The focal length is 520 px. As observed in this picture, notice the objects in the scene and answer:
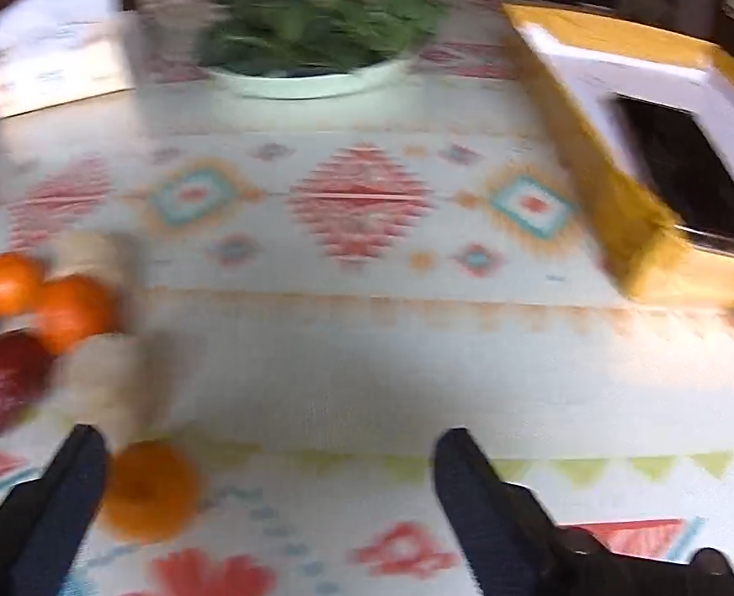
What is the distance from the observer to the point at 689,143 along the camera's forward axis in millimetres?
293

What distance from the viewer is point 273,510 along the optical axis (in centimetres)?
15.5

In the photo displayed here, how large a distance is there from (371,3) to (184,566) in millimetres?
359

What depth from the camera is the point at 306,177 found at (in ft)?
0.921

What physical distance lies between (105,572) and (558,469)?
0.511ft

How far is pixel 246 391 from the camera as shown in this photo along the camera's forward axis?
187mm

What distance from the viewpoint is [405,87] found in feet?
1.186

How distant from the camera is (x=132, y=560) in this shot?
0.139 meters

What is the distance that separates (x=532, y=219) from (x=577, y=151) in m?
0.051

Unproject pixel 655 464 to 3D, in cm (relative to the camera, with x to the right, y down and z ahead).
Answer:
(11.0, 6.0, 16.4)

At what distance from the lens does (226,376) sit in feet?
0.627

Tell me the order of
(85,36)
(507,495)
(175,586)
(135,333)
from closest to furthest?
1. (507,495)
2. (175,586)
3. (135,333)
4. (85,36)

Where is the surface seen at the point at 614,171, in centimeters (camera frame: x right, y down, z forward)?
(11.4, -5.6, 21.2)

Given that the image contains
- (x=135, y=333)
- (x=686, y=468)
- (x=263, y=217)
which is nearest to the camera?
(x=686, y=468)

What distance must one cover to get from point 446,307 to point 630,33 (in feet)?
1.220

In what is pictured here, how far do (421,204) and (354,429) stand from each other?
0.131m

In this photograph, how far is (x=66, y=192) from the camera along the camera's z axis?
280 mm

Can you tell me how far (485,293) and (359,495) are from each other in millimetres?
104

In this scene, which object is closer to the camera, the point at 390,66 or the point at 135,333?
the point at 135,333

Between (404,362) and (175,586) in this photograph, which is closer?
(175,586)

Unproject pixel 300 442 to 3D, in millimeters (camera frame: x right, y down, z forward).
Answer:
(-22, 50, 173)

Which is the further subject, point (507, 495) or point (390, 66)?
point (390, 66)

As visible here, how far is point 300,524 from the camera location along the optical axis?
15.3cm
